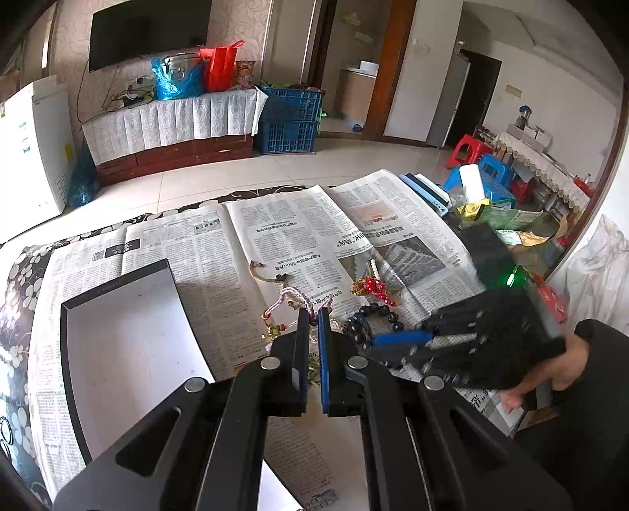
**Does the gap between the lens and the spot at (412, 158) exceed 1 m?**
Yes

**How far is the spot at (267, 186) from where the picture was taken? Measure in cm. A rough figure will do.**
Approximately 133 cm

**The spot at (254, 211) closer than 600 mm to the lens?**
Yes

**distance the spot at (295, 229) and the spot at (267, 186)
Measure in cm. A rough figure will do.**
Approximately 105 cm

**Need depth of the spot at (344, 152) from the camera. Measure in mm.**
Approximately 1937 mm

